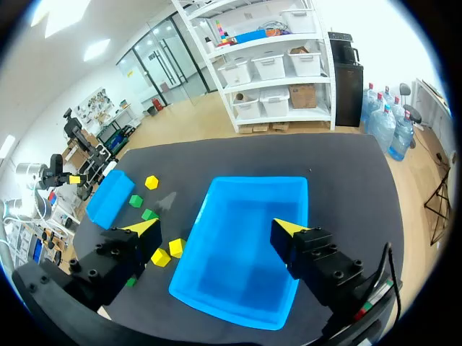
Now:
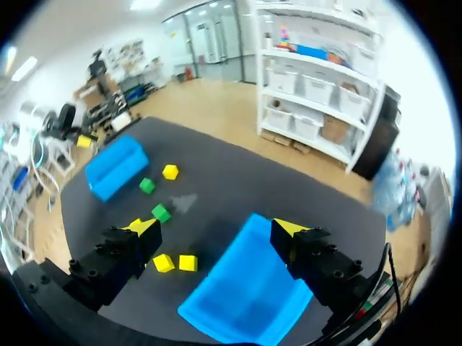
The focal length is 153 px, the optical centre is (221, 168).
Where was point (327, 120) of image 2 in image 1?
[292, 90]
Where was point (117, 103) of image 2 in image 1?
[102, 154]
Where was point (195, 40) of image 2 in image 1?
[151, 71]
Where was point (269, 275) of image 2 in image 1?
[259, 236]
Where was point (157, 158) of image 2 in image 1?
[140, 178]
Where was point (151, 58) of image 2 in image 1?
[118, 103]
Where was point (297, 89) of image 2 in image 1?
[253, 75]
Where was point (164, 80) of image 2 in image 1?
[138, 118]
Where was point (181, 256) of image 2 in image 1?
[170, 243]
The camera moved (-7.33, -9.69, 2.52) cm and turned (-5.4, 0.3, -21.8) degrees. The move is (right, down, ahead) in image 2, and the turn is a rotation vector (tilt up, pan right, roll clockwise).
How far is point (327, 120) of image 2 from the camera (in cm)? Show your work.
Match in image 1: (292, 90)
Lens distortion: too large to triangulate
Depth: about 114.7 cm
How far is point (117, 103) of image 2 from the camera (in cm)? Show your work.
Match in image 1: (102, 154)
Lens distortion: too large to triangulate
Depth: about 211.1 cm
